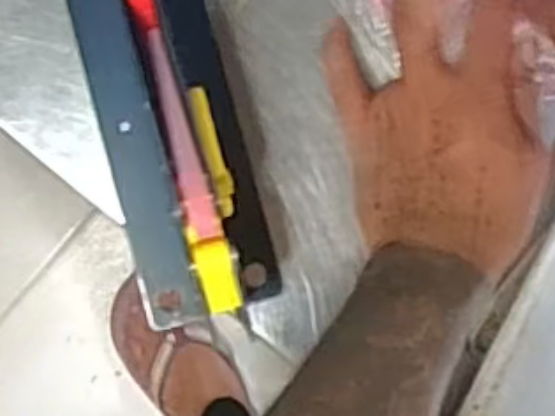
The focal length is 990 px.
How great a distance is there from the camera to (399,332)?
399 millimetres

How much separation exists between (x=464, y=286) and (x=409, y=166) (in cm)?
6.5

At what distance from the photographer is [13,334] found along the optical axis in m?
1.19

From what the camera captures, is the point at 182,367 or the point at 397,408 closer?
the point at 397,408

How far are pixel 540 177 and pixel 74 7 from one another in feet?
0.82

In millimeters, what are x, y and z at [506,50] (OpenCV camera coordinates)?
(108, -74, 473)

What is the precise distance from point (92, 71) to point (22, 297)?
0.73 meters

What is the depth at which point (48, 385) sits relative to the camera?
120.4 centimetres

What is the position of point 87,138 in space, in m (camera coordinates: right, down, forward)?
(-0.099, -0.036, 0.508)

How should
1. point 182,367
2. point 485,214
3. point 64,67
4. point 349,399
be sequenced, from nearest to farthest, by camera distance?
point 349,399 → point 485,214 → point 64,67 → point 182,367

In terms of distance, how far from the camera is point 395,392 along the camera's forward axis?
378 mm

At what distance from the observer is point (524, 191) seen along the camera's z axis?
0.47 m

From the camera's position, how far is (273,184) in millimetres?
525

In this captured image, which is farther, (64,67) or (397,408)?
(64,67)

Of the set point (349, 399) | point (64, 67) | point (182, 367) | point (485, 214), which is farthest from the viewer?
point (182, 367)

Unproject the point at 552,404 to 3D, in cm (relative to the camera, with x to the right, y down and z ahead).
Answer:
(14.3, 10.2, 52.9)

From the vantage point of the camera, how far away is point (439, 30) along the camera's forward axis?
0.48 meters

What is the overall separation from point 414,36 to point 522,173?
0.08 metres

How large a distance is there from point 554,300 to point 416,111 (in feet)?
0.44

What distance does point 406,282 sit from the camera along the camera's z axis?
1.408 ft

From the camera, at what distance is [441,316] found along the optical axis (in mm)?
412

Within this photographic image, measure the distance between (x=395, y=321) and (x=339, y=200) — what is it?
0.437 ft

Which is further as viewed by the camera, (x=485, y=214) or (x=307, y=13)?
(x=307, y=13)
